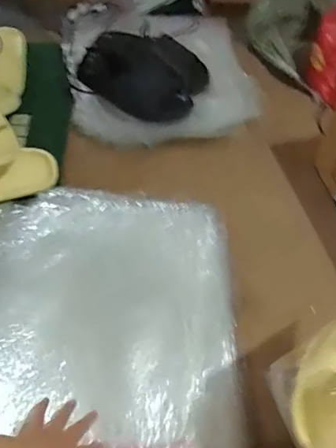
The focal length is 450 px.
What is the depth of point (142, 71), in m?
0.840
